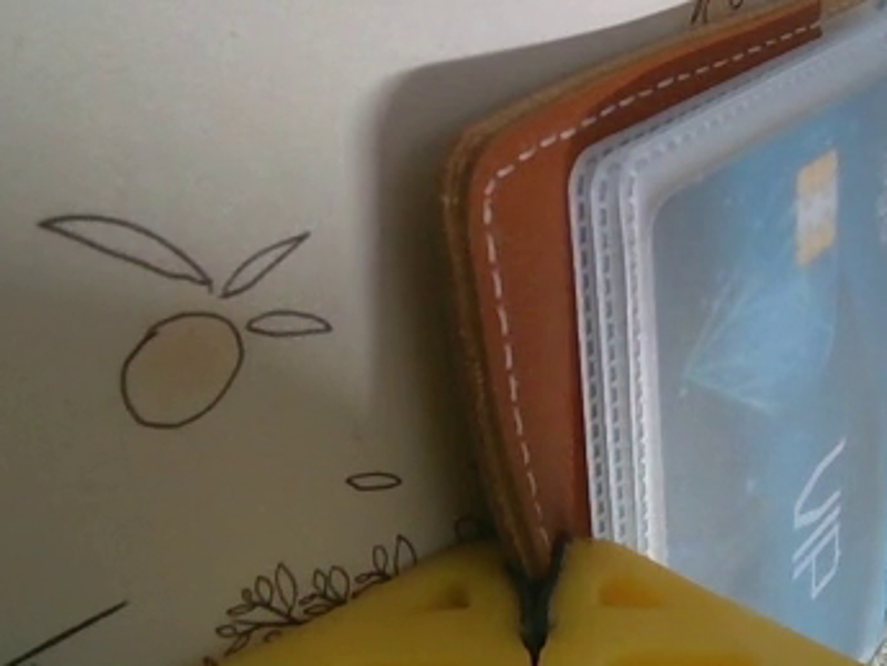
In the gripper's camera frame, the direction toward the brown cover at column 507, row 173 is up.
